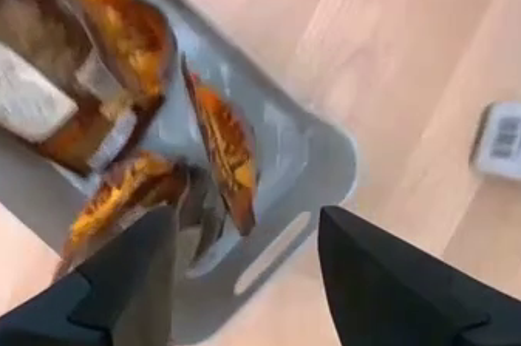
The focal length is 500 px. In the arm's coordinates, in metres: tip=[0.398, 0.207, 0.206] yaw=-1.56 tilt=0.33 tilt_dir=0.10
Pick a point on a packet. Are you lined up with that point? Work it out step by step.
Packet: at (224, 135)
Going straight down, the gripper lands at: (232, 187)
Offset right in the picture: about -0.003 m
Offset up in the picture: about 0.022 m
Picture right, in the arm's axes = (cos(yaw), sin(yaw)) = (cos(-1.56), sin(-1.56)) = (0.011, -1.000)
Picture up, in the arm's axes = (-sin(yaw), cos(yaw)) = (1.000, 0.011)
Move = offset right * picture right + offset up * picture up = -0.003 * (0.011, -1.000) + 0.022 * (1.000, 0.011) = (0.022, 0.003) m
New position = tip + move = (0.398, 0.207) + (0.022, 0.003) = (0.420, 0.210) m
Length of the move = sqrt(0.022^2 + 0.003^2) = 0.022 m
Lined up (within 0.02 m)? 0.022 >= 0.02, so no
